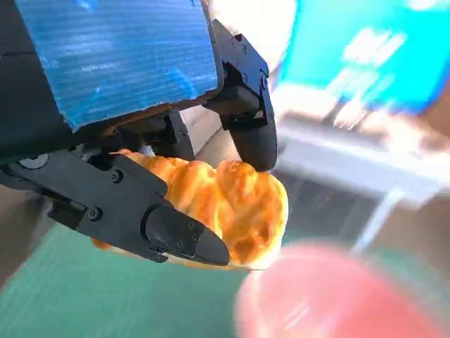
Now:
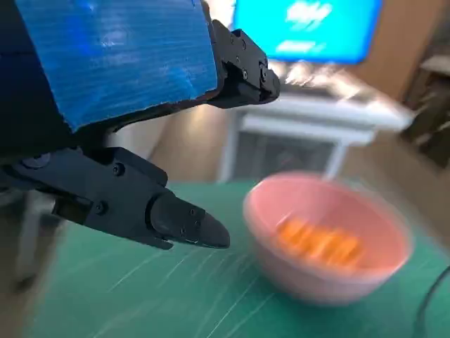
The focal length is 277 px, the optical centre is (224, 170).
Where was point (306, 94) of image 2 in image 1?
[355, 135]
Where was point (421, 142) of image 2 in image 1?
out of view
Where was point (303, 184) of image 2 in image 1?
[333, 261]
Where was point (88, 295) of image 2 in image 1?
out of view
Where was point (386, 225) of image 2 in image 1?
out of view
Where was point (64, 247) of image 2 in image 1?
[10, 289]
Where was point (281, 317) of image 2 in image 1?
out of view
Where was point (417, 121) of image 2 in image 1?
out of view
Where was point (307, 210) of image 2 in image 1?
[334, 300]
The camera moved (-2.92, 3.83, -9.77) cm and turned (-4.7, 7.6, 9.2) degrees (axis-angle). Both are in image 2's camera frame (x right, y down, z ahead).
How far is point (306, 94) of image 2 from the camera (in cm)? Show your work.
Same point in image 1: (355, 135)
Lens distortion: small
With the camera's turn undone = (355, 135) rotated by (4.7, -7.6, -9.2) degrees = (306, 97)
Parallax in y = 97 - 94 = 3 px, too small to triangulate
Estimated depth ~ 118.5 cm
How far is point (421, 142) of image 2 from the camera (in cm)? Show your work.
Same point in image 1: out of view, so can't triangulate
Estimated depth ~ 252.7 cm
